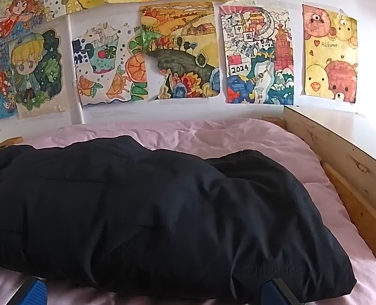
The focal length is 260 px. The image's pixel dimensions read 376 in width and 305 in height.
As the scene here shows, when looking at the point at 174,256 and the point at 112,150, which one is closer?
the point at 174,256

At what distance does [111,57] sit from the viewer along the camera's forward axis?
883 millimetres

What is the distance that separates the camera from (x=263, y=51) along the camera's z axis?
86.5 centimetres

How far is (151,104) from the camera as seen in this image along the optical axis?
951 mm

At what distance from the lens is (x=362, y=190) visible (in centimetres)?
41.8

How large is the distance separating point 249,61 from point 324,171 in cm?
51.6

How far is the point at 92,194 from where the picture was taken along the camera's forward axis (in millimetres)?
213

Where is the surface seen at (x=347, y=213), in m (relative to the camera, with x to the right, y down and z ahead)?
(0.299, 0.093, 0.396)

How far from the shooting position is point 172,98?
94.3cm

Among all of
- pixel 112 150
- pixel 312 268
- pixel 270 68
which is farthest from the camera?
pixel 270 68

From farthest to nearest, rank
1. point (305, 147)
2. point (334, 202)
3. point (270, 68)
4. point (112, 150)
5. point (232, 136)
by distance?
point (270, 68), point (232, 136), point (305, 147), point (334, 202), point (112, 150)

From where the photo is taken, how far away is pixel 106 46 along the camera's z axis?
0.87 meters

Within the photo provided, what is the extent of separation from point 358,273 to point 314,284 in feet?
0.44

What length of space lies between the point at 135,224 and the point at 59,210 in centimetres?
7.1

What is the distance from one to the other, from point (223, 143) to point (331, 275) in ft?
1.90

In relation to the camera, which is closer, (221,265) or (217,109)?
(221,265)

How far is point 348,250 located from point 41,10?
3.893ft

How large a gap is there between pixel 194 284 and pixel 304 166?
0.43 metres

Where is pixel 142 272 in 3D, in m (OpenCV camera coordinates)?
(-0.034, 0.092, 0.177)

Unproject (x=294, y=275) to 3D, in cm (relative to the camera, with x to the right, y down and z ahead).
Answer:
(8.8, 9.1, 17.1)

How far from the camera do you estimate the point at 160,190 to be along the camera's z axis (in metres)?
0.22

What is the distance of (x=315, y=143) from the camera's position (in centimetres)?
64.6

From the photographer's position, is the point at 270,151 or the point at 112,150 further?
the point at 270,151
